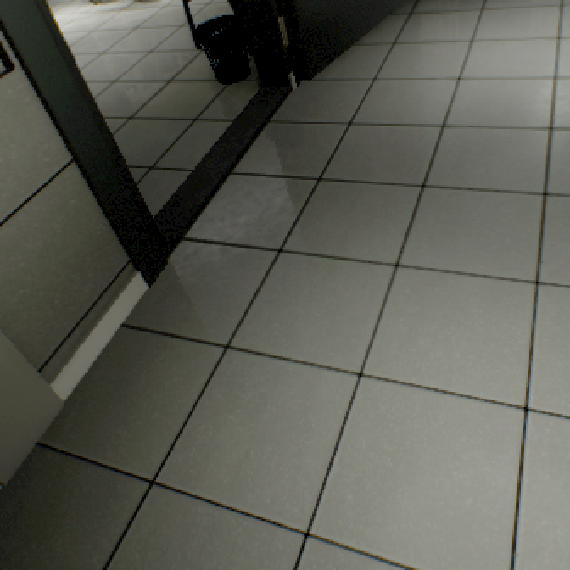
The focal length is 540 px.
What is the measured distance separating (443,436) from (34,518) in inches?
48.2

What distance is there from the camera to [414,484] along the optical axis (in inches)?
60.1

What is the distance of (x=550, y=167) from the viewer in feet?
7.44

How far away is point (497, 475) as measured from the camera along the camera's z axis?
149cm

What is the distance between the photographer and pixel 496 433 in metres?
1.56

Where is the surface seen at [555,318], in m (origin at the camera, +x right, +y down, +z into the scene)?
(0.89, 0.10, 1.77)

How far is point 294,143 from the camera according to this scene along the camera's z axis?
2843 millimetres

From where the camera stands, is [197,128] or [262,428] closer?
[262,428]

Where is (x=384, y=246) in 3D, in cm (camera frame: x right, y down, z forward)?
(40, -16, 216)

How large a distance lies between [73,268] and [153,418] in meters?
0.59

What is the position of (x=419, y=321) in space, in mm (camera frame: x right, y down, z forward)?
(470, 118, 1881)

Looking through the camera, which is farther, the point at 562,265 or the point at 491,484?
the point at 562,265

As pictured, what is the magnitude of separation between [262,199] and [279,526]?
1.47m

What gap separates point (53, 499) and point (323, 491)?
83cm

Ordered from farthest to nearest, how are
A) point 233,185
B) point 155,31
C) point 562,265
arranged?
point 155,31 → point 233,185 → point 562,265

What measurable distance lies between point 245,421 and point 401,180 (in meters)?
1.29

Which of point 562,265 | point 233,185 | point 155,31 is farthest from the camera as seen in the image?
point 155,31

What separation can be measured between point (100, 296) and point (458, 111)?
6.43 feet

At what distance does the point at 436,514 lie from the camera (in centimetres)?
146

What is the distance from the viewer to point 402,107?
2.86 metres

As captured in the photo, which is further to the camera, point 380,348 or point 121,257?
point 121,257

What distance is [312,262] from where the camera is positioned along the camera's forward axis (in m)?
2.20

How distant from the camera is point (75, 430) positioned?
1.91 meters
